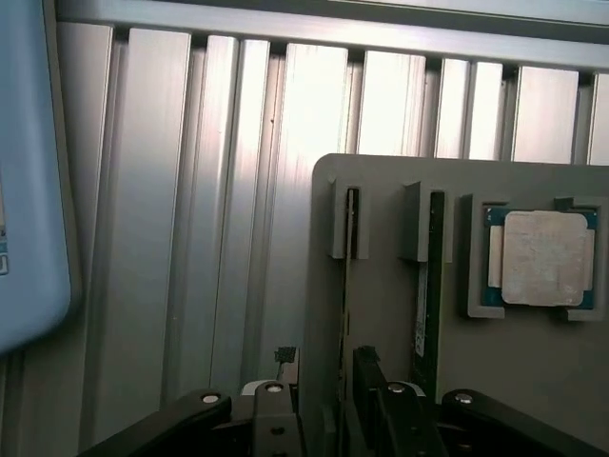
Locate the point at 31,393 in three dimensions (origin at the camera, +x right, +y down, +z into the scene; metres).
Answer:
(-0.136, 0.080, 0.185)

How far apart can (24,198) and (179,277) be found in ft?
0.239

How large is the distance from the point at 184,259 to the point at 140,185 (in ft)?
0.141

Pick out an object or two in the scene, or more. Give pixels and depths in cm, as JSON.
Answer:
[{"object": "square silver processor chip", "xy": [543, 257], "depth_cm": 17.0}, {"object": "grey holder", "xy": [381, 210], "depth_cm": 18.3}]

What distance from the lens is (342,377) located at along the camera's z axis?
172 millimetres

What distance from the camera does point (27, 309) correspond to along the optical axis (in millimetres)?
152

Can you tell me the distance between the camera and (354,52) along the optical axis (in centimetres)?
19.2

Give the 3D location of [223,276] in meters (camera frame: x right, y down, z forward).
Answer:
(-0.040, 0.022, 0.186)

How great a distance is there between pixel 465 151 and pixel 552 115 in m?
0.049

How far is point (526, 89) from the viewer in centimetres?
19.0

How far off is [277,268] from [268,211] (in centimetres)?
2.9

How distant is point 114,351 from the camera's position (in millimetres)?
185

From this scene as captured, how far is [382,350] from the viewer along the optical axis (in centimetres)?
18.2

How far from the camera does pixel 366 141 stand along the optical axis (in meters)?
0.188

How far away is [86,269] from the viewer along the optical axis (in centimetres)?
18.5
